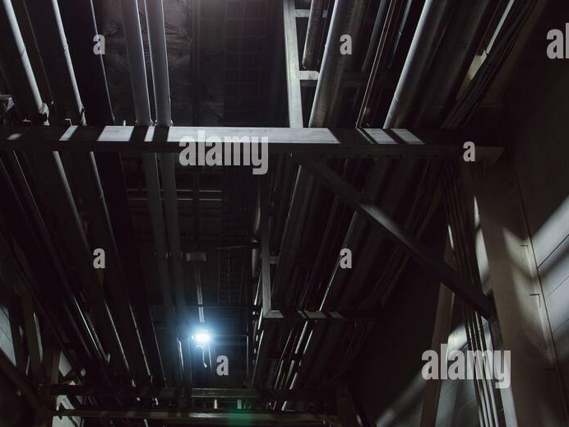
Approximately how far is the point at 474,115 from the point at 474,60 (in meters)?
0.44

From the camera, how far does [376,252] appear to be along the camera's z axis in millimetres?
5989

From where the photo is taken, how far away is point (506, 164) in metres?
4.58

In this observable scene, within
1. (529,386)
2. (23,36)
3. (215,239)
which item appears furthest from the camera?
(215,239)

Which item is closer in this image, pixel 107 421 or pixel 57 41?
pixel 57 41

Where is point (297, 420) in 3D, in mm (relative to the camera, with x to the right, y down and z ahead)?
(174, 3325, 9586)

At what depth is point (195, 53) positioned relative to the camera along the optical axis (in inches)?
222

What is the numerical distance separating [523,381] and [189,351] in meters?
6.20

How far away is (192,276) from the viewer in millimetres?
9766

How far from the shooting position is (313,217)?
5.91 meters

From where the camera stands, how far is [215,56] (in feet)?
18.6

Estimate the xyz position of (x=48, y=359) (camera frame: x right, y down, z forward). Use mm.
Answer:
(-3551, 2202, 8530)

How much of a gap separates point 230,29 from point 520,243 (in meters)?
3.51

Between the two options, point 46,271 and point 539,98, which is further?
point 46,271

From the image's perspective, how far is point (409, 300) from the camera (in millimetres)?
6625

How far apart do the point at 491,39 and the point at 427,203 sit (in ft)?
5.82

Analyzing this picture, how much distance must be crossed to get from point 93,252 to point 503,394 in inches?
164

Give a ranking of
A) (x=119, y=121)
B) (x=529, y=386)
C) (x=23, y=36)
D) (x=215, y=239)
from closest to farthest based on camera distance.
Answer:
1. (x=529, y=386)
2. (x=23, y=36)
3. (x=119, y=121)
4. (x=215, y=239)

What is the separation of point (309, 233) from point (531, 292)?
2479 millimetres

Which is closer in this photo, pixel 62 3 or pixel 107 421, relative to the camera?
pixel 62 3

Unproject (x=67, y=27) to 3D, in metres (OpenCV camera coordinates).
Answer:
(-1.62, -1.39, 4.16)

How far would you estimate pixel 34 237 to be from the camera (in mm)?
6130

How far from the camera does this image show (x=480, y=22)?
3.72 meters
